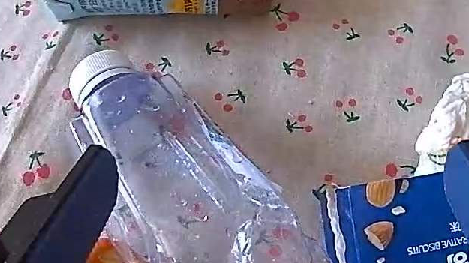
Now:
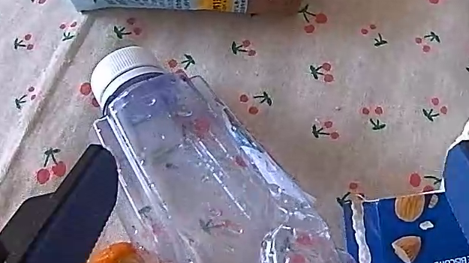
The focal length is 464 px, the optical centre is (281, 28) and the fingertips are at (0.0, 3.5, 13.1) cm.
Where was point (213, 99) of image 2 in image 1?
[181, 95]
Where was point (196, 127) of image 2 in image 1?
[174, 127]
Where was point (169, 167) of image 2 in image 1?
[148, 166]
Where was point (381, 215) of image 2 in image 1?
[353, 202]
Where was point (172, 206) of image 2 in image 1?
[148, 202]
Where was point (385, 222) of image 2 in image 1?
[357, 209]
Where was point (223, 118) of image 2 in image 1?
[195, 114]
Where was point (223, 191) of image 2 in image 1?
[199, 187]
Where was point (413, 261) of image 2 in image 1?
[386, 246]
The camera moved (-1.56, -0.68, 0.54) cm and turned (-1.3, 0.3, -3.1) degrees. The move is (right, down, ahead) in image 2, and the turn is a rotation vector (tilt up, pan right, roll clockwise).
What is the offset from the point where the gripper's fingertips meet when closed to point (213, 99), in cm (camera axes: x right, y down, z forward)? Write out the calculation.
Same point in image 1: (181, 95)
Lens distortion: small
Corrected for the turn = (181, 95) rotated by (1.3, -0.3, 3.1) degrees = (176, 79)
Parallax in x = 176 − 213 = -37 px
Pixels from centre = 176 − 281 = -105 px
Depth = (focal length × move right − pixels from centre × move ahead) ÷ parallax = (464 × (-1.56) − (-105) × 0.54) ÷ (-37) = (-723.84 − (-56.7)) ÷ (-37) = -667.14 ÷ (-37) = 18.0 cm
Right of the camera = (x − centre x) × depth ÷ focal length = (213 − 281) × 18.0 ÷ 464 = -2.6 cm
Down from the camera = (y − centre y) × depth ÷ focal length = (99 − 28) × 18.0 ÷ 464 = 2.8 cm
From the fingertips = (right, down, depth) − fingertips = (-2.6, 2.8, 18.0) − (0.0, 3.5, 13.1) = (-2.6, -0.7, 4.9) cm
Between the fingers? no
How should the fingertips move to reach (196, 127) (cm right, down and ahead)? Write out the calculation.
Same point in image 1: (174, 127)
Lens distortion: too large to triangulate
Estimated depth ≈ 16.4 cm
Right of the camera = (x − centre x) × depth ÷ focal length = (196 − 281) × 16.4 ÷ 464 = -3.0 cm
Down from the camera = (y − centre y) × depth ÷ focal length = (127 − 28) × 16.4 ÷ 464 = 3.5 cm
From the fingertips = (right, down, depth) − fingertips = (-3.0, 3.5, 16.4) − (0.0, 3.5, 13.1) = (-3.0, 0.0, 3.3) cm
Between the fingers? no
